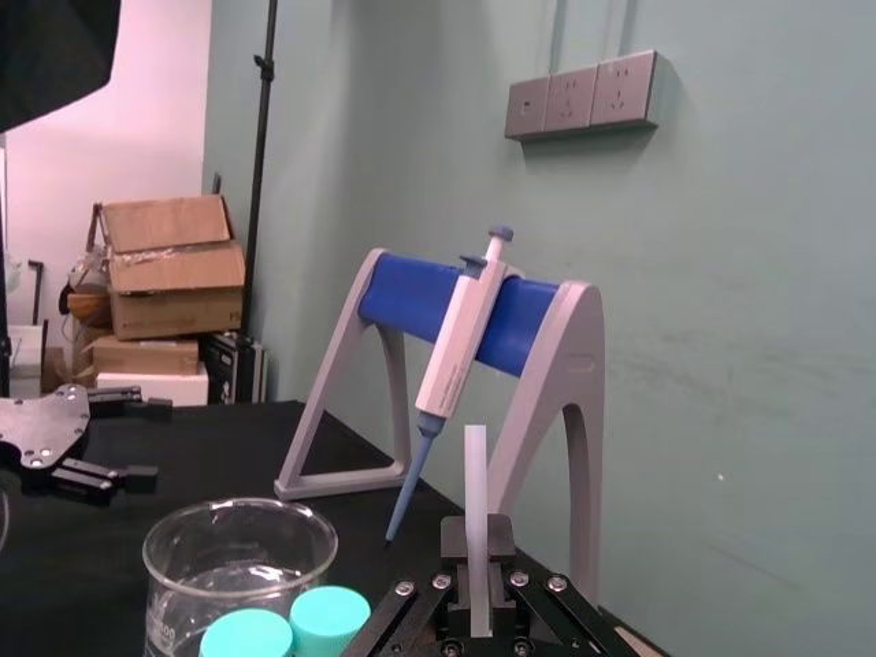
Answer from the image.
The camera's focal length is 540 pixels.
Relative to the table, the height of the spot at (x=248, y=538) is 9.6 cm.
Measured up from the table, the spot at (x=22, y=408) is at 13.1 cm.
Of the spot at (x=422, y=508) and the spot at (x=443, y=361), the spot at (x=443, y=361) is higher.
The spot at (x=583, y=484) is 12.6 cm above the table.
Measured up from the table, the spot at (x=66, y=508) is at 0.0 cm.
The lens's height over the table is 27.6 cm.
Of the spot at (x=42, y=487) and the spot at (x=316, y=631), the spot at (x=316, y=631) is higher.
